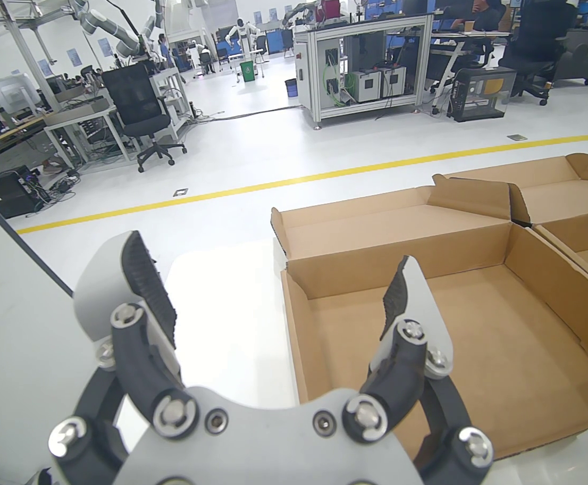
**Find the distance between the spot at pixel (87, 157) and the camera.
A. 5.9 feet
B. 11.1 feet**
B

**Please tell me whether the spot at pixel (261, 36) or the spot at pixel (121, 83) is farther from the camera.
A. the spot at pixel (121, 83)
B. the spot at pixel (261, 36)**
B

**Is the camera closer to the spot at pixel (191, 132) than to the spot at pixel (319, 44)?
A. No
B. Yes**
A

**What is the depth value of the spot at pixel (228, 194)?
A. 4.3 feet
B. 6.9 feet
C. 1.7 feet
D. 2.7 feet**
B

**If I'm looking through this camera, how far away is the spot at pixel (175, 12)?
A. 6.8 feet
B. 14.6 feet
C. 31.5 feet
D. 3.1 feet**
B

